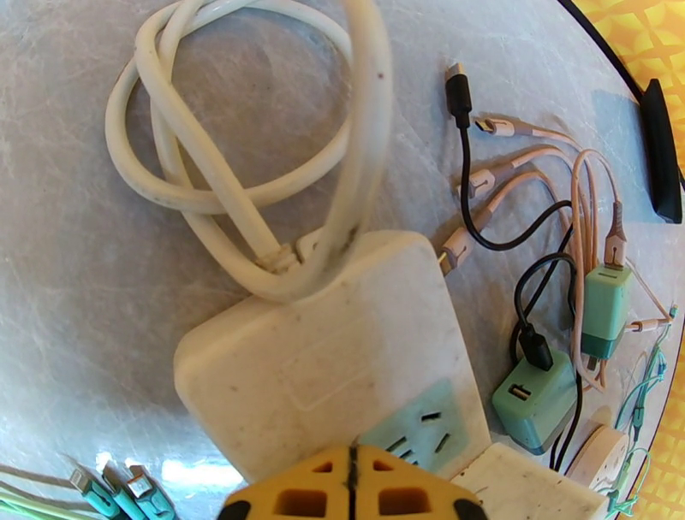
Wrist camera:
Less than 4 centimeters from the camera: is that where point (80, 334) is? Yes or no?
No

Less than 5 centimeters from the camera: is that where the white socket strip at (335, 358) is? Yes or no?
No

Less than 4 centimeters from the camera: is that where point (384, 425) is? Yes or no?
No

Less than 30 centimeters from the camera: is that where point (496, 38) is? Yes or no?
Yes

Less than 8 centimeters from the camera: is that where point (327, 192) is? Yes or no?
No

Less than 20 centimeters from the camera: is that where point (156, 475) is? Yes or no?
Yes

